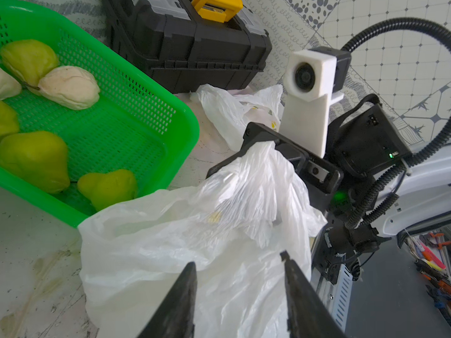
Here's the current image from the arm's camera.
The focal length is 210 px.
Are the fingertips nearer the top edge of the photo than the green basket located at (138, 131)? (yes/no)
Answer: No.
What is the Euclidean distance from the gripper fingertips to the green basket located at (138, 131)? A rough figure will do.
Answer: 17 inches.
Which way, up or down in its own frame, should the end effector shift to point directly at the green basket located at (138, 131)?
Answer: Down.
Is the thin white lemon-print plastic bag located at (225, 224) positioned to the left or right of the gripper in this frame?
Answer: Left.
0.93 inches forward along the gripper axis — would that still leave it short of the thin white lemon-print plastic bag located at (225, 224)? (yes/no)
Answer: Yes.
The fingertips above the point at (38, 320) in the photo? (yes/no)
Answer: Yes.
